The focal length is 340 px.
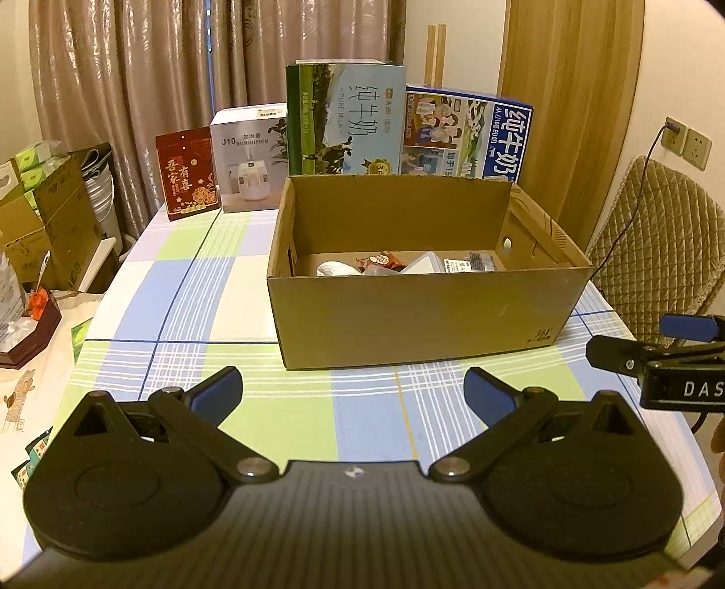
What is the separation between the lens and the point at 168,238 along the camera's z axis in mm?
538

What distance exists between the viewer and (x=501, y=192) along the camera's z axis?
457 mm

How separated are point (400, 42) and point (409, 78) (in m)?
0.263

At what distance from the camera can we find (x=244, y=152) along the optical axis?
0.532 meters

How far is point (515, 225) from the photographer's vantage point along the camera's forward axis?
0.457 metres

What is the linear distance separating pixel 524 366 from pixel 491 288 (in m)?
0.136

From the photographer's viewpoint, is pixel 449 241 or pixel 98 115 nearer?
pixel 449 241

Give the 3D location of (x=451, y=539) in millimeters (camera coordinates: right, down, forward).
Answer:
(16, 40, 41)

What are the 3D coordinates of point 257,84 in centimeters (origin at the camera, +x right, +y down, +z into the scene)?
(-40.8, -86.3, 121.1)

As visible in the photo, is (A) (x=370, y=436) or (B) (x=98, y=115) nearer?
(A) (x=370, y=436)

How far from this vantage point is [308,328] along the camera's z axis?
0.308m

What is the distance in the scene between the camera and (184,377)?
1.098 ft

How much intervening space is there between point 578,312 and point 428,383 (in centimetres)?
27.7

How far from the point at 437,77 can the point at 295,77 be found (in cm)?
64.0

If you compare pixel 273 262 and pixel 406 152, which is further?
pixel 406 152

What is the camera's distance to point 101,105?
3.433 feet

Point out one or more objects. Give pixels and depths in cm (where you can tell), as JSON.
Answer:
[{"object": "red gift box", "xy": [186, 175], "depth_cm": 54.2}, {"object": "red packet", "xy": [381, 261], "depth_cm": 47.3}, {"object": "white label", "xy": [456, 266]}, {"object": "checked tablecloth", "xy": [181, 290], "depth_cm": 44.0}, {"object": "white humidifier box", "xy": [252, 159], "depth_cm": 54.3}, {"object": "blue milk box", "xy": [467, 134], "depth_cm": 59.1}]

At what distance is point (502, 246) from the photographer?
505mm
